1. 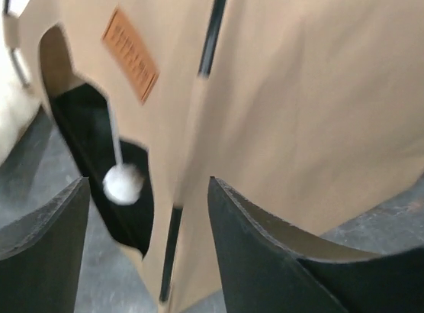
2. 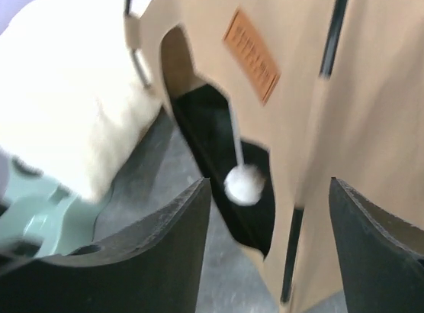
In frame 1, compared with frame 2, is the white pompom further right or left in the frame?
Left.

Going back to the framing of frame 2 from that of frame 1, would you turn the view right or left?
Left.

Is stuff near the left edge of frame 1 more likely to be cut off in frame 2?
No.

